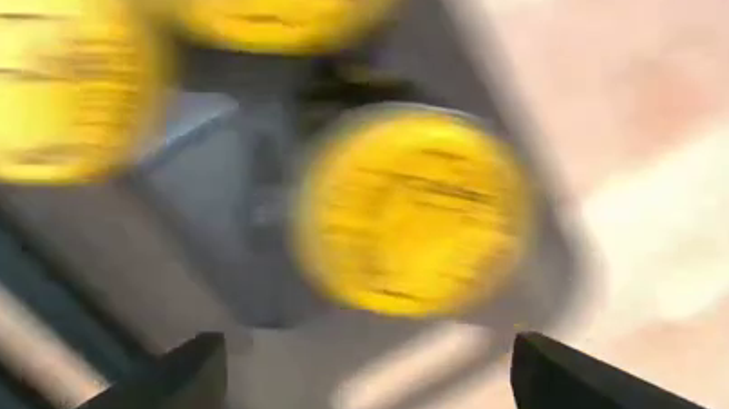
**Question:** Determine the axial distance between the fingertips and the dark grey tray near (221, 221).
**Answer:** Around 14.3 centimetres forward.

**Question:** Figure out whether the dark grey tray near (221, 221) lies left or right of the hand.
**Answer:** Confirmed: left.

